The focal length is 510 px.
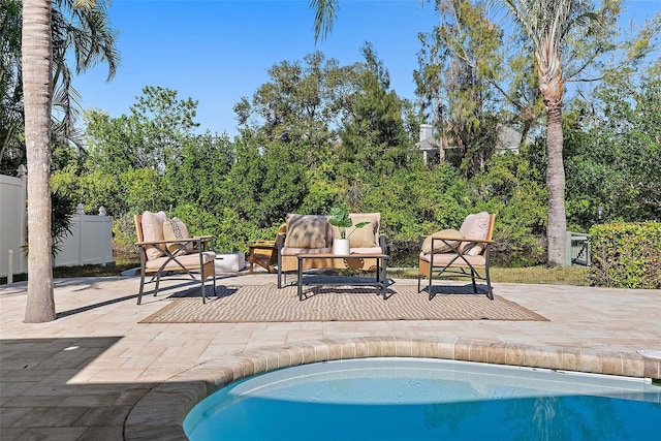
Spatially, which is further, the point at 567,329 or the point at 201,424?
the point at 567,329

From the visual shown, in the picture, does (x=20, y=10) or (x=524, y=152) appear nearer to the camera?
(x=20, y=10)

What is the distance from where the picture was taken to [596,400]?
10.2 ft

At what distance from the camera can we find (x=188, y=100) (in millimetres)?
22250

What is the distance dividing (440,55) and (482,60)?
366 cm

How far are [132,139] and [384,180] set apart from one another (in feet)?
34.6

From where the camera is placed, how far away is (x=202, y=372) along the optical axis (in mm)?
2967

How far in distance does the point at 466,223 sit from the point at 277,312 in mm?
2600

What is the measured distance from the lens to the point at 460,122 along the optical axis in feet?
60.3

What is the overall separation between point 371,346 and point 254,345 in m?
0.85

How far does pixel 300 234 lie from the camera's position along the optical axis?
23.4 feet

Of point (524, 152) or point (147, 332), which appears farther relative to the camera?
point (524, 152)

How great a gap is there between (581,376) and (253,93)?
25032 millimetres

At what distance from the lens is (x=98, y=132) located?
61.9 ft

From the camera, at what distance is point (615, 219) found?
42.4ft

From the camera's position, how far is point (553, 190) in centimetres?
1133

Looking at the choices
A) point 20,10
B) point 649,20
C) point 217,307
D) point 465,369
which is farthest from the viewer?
point 649,20

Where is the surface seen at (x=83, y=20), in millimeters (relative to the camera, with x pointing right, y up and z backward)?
(-5589, 4527, -11469)

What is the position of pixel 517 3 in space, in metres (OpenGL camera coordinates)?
(4.11, 4.75, -11.12)

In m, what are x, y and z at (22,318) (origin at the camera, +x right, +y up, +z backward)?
(-2.90, -0.92, -4.78)

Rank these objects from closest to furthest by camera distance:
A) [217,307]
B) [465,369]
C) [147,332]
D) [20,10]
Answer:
[465,369]
[147,332]
[217,307]
[20,10]

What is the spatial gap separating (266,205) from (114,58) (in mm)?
5374

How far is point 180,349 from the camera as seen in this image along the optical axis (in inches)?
142
